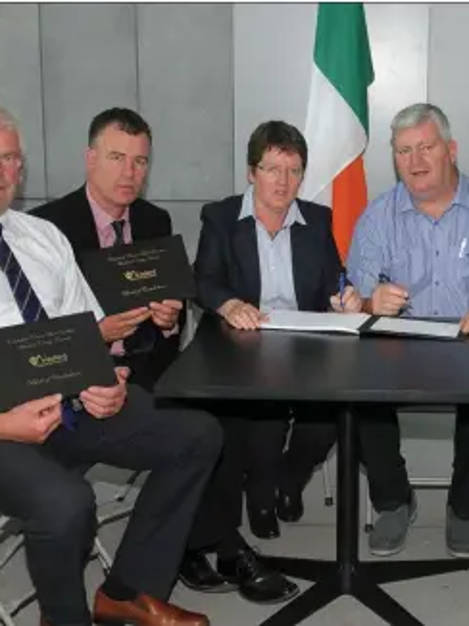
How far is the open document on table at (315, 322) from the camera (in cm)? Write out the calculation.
Endpoints: (263, 320), (366, 324)
Real size ~ 33.0 cm
Size in the image = sqrt((366 - 263)**2 + (324 - 320)**2) = 103 px
Focal length ~ 970 px
Distance from the camera = focal length * real size / size in the image = 970 * 33.0 / 103 = 310.8 cm
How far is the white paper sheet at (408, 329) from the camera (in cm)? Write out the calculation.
Endpoints: (371, 324), (459, 330)
Real size ~ 27.4 cm
Size in the image = sqrt((459 - 371)**2 + (330 - 324)**2) = 88 px
Distance from the camera = focal length * real size / size in the image = 970 * 27.4 / 88 = 302.0 cm
